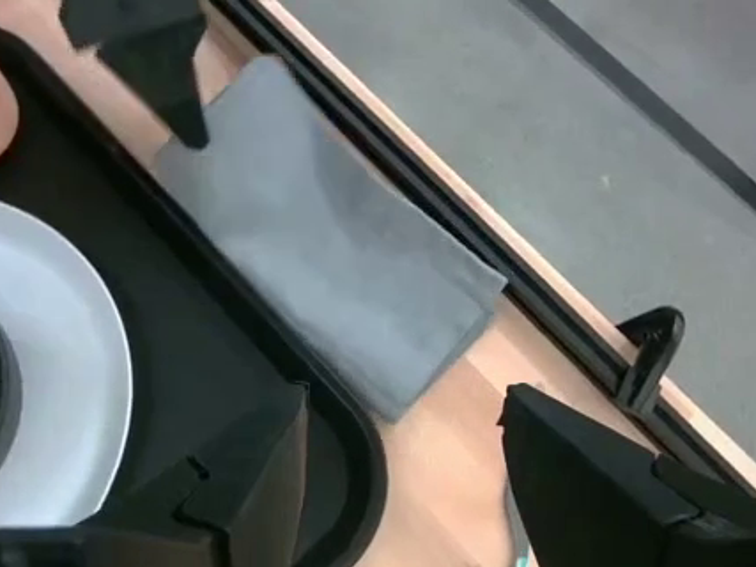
gripper tip distance to the tray at 215,348 - 27.8 cm.
the plate at 22,266 distance (gripper tips) - 33.5 cm.
